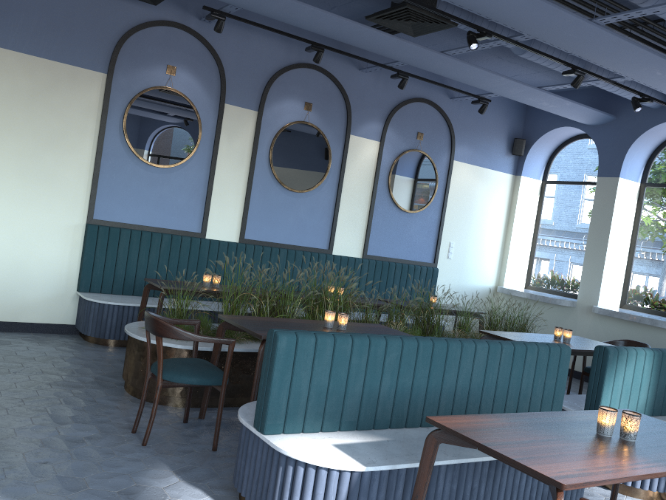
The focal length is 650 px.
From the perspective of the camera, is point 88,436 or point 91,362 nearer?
point 88,436

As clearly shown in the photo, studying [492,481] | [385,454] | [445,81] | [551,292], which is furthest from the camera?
[551,292]

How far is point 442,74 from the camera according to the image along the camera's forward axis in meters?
7.41

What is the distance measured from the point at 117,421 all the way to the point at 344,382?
72.4 inches

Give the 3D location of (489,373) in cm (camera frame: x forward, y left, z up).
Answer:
(390, -93, -73)

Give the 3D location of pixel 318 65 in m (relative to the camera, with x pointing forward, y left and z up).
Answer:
(7.91, 0.17, 2.23)

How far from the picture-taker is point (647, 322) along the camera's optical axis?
7.66 m

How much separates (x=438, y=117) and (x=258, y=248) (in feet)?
10.6

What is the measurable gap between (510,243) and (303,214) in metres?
3.57

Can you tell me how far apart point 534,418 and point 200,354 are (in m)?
2.62

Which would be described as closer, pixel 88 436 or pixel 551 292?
pixel 88 436

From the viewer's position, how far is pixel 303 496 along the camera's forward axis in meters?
2.93

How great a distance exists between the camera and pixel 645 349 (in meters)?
4.79

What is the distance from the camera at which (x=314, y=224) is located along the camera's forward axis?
812cm

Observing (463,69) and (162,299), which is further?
(463,69)

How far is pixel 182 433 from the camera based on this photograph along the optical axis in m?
4.28

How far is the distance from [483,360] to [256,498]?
1545 mm

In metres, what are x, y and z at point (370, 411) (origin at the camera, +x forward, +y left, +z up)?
(3.44, -0.20, -0.84)

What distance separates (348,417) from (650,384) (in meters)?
2.68

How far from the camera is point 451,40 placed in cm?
782

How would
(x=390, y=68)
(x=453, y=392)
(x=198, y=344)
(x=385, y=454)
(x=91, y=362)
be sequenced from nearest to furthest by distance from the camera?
(x=385, y=454) < (x=453, y=392) < (x=198, y=344) < (x=91, y=362) < (x=390, y=68)

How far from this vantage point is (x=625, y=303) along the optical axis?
8772mm

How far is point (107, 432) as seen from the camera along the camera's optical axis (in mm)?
4082
